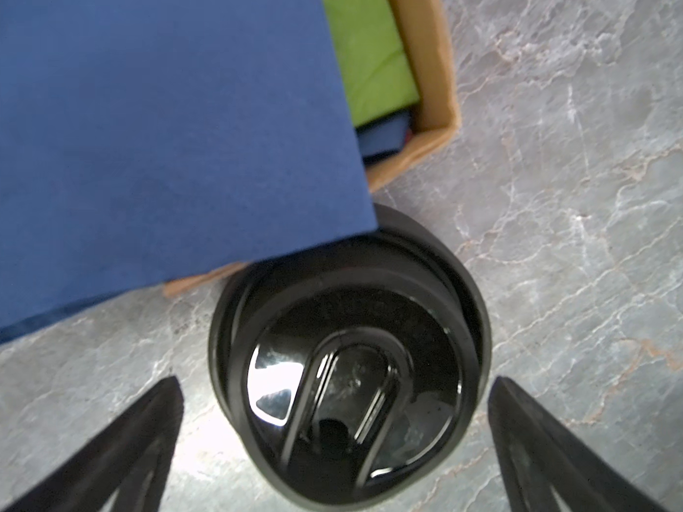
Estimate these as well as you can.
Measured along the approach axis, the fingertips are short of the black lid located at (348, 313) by 7 mm.
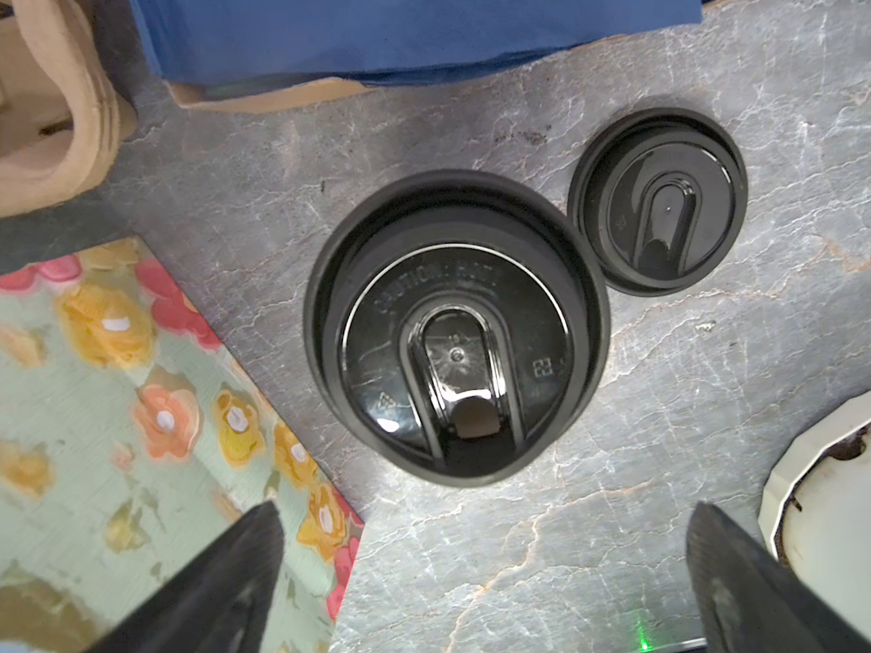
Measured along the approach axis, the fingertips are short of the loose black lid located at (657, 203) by 142 mm.
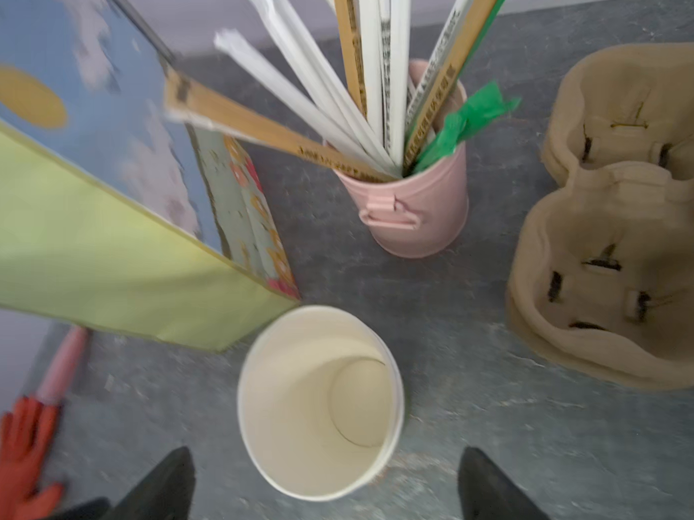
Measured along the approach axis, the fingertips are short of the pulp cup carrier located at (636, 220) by 131 mm.
